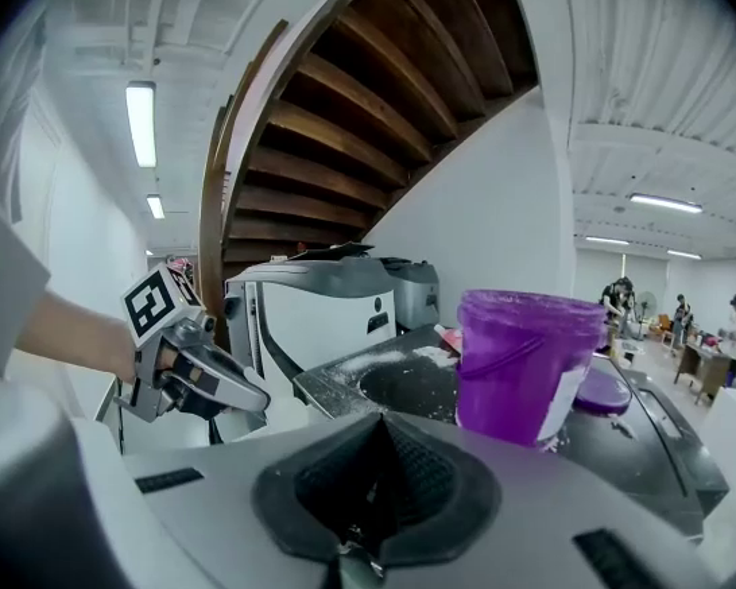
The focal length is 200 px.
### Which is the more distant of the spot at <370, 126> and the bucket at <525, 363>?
spot at <370, 126>

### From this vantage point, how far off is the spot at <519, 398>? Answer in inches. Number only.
5.7

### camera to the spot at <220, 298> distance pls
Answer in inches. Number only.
55.5

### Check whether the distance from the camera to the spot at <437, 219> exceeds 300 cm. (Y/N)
N

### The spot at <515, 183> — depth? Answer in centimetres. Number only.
113.3

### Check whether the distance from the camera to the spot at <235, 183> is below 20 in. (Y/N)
N

